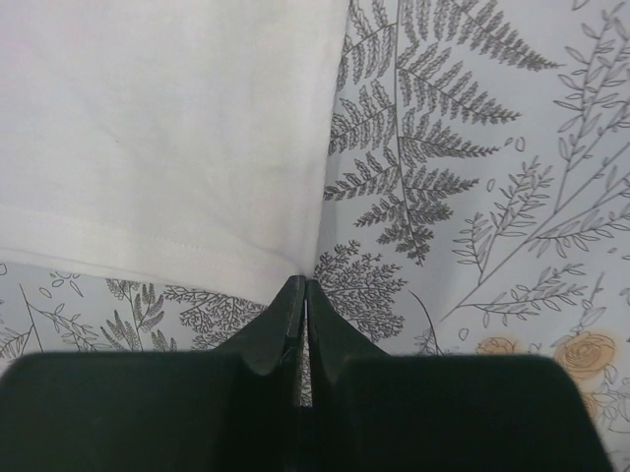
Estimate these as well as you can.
(1) depth of pixel (285, 195) relative to pixel (470, 372), how much more
Solution: 0.117 meters
(2) distance from camera to pixel (428, 279)?
Solution: 0.164 meters
(3) between pixel (534, 253) and pixel (385, 96) which is further from camera
Solution: pixel (534, 253)
(4) What's the depth to pixel (297, 145)?
Solution: 0.141 meters
(5) Please tell me the depth of pixel (382, 142) as seen from the camera.
Solution: 0.138 meters
(6) How far do you reckon pixel (382, 142) is from pixel (470, 372)?
Solution: 0.116 meters
